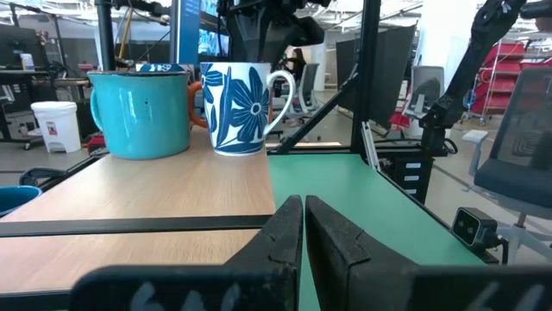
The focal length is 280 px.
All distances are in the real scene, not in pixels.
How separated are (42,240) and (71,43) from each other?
545.2 centimetres

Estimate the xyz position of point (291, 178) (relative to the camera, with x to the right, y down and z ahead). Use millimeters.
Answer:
(31, 46, 645)

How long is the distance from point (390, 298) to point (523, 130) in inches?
61.19

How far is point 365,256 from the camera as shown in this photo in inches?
2.41

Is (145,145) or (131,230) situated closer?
(131,230)

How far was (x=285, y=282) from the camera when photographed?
0.035m

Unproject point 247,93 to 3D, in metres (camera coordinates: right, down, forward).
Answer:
(-0.035, -0.071, 0.309)

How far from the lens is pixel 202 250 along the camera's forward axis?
6.34 inches

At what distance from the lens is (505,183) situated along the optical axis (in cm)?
110.7

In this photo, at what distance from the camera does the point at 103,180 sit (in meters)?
0.262

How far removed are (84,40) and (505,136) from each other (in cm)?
543.5

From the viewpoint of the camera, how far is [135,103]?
0.296 m

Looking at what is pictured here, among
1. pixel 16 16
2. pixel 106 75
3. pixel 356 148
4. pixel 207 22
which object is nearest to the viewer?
pixel 106 75

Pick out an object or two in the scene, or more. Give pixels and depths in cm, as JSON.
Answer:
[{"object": "teal mug", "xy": [139, 113], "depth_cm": 30.2}]

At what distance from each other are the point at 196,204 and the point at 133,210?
4.6cm

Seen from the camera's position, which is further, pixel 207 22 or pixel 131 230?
pixel 207 22

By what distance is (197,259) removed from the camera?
0.502 ft

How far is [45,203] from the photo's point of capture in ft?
0.711
